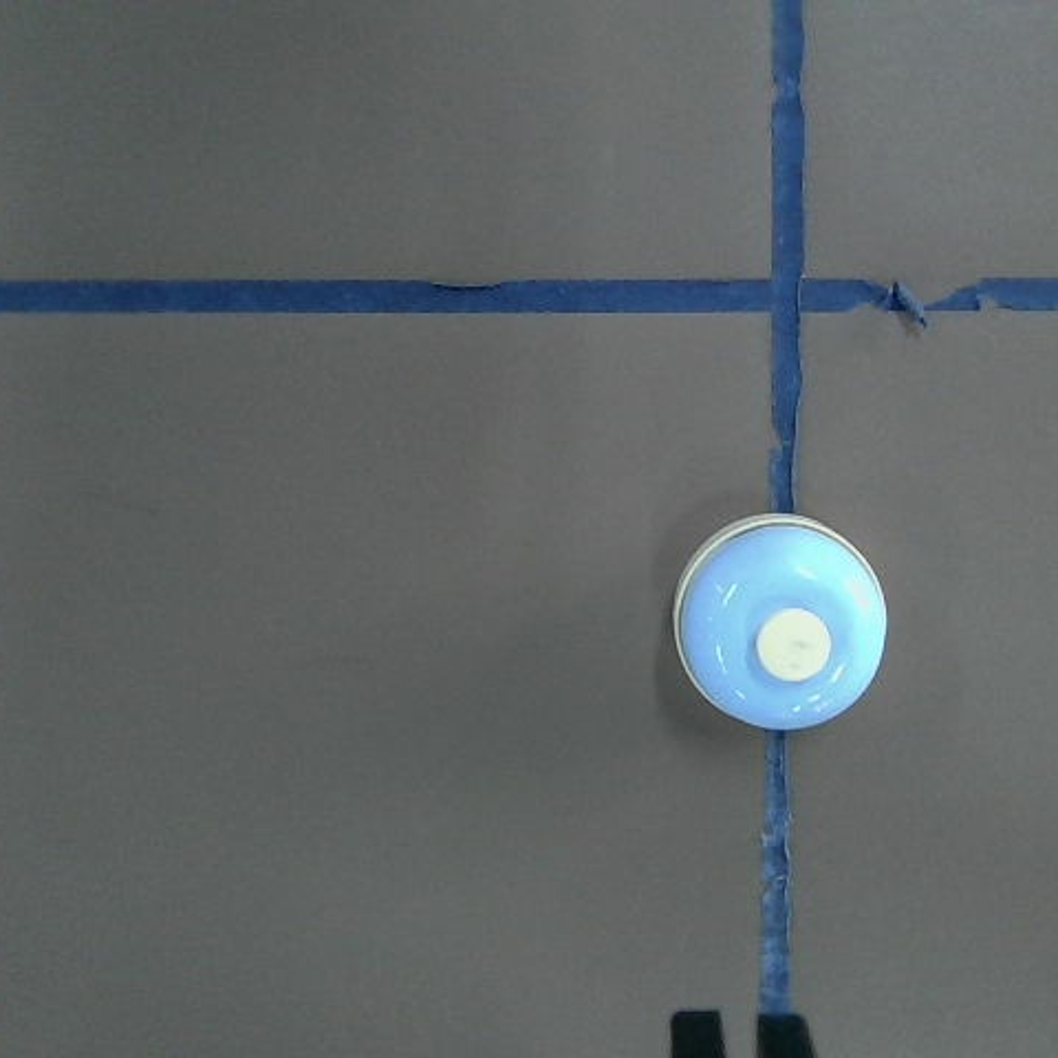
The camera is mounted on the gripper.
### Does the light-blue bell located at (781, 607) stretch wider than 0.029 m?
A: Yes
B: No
A

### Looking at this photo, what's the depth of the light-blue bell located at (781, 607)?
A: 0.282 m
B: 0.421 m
A

